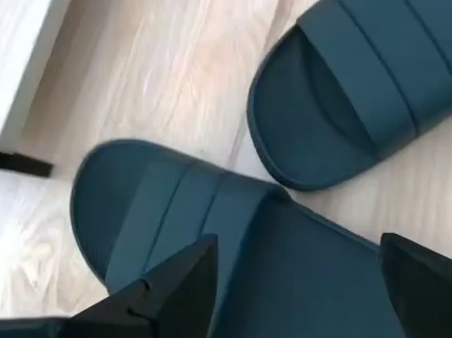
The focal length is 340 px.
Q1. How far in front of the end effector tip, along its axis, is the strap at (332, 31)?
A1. The strap at (332, 31) is 8.5 centimetres ahead.

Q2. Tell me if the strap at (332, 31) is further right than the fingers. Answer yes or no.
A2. yes

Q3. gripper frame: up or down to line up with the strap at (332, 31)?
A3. Move up.

